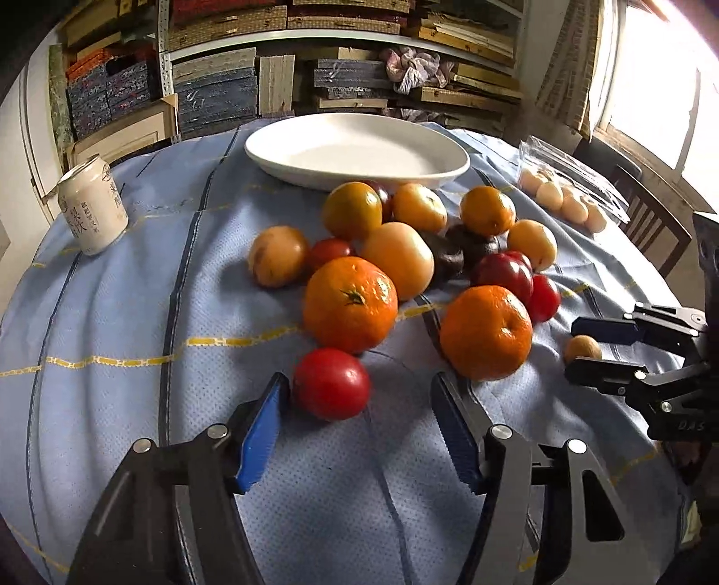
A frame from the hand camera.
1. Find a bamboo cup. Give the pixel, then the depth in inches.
I don't see a bamboo cup.
2. Point to a small brown fruit.
column 583, row 348
3. Give a pixel on a lone red tomato, and its distance along the optical axis in inches.
column 332, row 382, 4.1 in
4. Which of the spot at pixel column 327, row 119 and the spot at pixel column 302, row 523 is the camera farther from? Tell me briefly.
The spot at pixel column 327, row 119, by depth.
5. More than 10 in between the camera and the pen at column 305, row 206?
No pen in view, so I can't say.
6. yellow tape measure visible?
nope
7. Guess how far the white oval plate is from the lens. Measure in inches. Tell me briefly.
It's about 8.1 in away.
